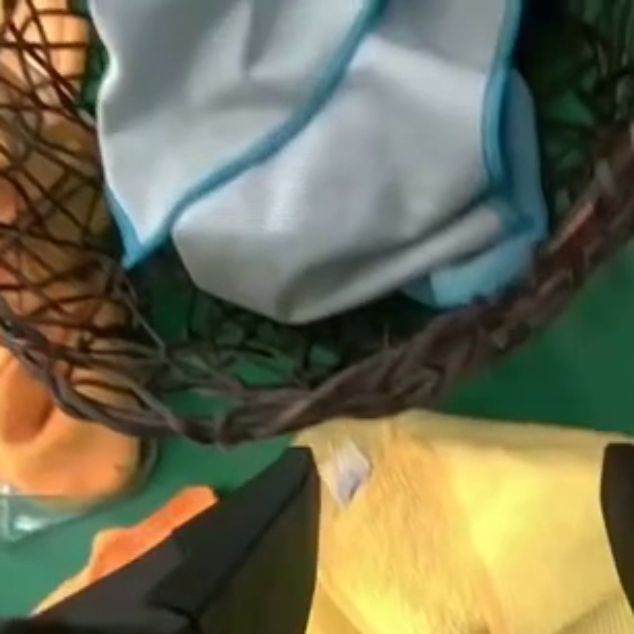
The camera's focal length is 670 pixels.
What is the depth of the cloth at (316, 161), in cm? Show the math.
True size ≈ 16.7 cm
Endpoints: (104, 161), (535, 161)
Size in the image = 535 − 104 = 431 px
Depth = focal length × true size ÷ size in the image = 670 × 16.7 ÷ 431 = 26.0 cm
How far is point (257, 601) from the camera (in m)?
0.075
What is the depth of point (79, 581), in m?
0.327
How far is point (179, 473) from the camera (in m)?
0.335
